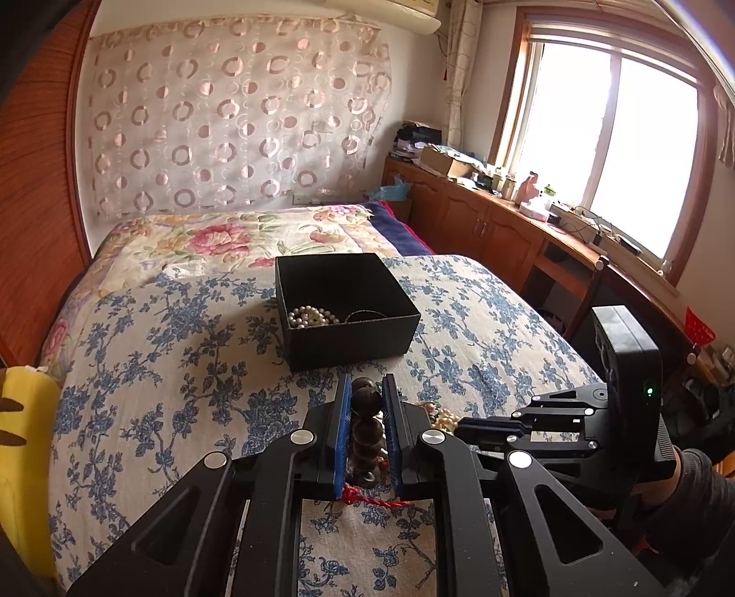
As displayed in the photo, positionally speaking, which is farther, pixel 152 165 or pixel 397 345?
pixel 152 165

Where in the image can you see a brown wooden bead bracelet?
(366, 430)

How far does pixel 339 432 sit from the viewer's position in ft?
0.272

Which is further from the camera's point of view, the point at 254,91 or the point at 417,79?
the point at 417,79

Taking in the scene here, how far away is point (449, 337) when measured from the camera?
13.55 inches

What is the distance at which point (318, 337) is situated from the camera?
0.242 m

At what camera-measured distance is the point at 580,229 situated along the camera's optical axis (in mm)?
1224

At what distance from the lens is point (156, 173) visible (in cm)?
136.9

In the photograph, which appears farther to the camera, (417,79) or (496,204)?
(417,79)

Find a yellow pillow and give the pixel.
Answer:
[28,436]

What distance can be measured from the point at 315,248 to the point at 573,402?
3.394 feet

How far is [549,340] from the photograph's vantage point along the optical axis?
0.376 m

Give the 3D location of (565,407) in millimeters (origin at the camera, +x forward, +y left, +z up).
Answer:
(184, -166, -79)

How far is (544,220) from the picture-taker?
4.183ft

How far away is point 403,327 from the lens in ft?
0.900

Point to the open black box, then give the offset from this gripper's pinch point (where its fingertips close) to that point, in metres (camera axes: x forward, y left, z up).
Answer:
[349, 340], offset (0.129, 0.016, 0.009)

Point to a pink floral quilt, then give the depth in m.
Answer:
[221, 239], 1.035 m

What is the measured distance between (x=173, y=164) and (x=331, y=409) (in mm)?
2125

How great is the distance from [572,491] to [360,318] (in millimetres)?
279

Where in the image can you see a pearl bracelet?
(310, 316)

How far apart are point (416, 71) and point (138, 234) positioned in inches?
90.51

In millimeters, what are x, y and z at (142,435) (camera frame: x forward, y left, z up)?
(169, 193, -106)
